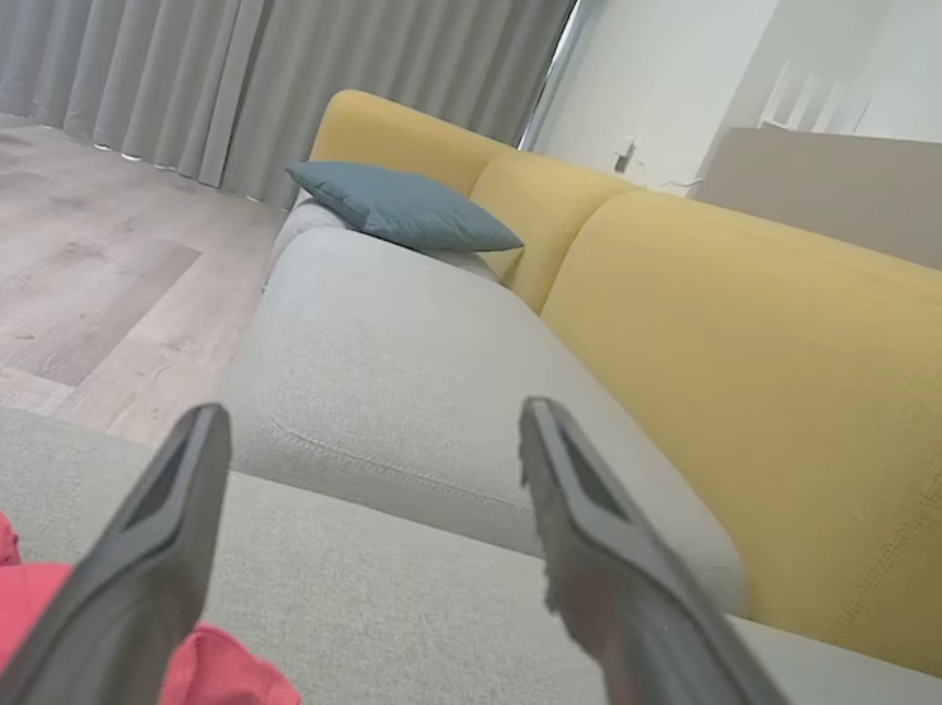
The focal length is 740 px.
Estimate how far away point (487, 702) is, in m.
0.351
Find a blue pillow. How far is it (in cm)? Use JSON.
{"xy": [400, 207], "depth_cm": 174.2}
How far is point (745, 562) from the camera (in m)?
0.815
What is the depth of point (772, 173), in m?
1.584
